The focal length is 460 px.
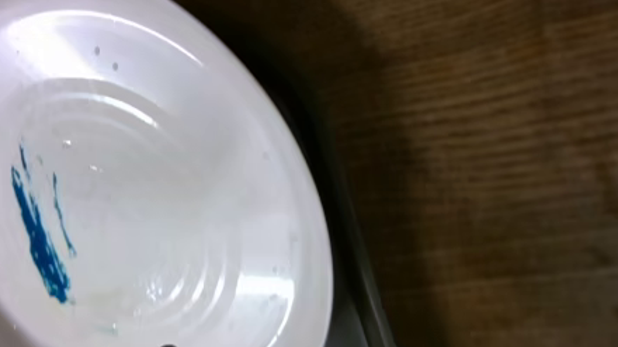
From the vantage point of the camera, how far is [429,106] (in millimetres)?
142

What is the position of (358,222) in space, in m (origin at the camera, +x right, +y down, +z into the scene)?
(0.016, 0.017, 0.153)

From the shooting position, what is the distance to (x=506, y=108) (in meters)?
0.136

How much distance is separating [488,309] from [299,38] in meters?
0.106

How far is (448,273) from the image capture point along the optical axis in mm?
149

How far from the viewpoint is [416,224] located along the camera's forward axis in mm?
149

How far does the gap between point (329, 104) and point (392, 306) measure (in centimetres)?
7.2

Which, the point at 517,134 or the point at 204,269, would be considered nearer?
the point at 517,134

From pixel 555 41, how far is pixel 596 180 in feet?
0.135

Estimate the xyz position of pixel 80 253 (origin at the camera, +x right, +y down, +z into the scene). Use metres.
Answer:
(-0.091, 0.032, 0.175)

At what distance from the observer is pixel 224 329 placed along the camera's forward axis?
166 mm

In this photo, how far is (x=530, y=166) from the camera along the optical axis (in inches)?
5.41

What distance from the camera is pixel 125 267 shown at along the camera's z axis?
0.563ft

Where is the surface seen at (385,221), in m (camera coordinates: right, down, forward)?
(0.025, 0.016, 0.151)

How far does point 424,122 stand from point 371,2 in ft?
0.130

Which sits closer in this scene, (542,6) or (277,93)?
(542,6)

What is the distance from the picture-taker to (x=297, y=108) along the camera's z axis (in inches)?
5.95

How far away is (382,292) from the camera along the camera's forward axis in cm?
15.6

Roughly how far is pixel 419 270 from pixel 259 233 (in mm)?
55
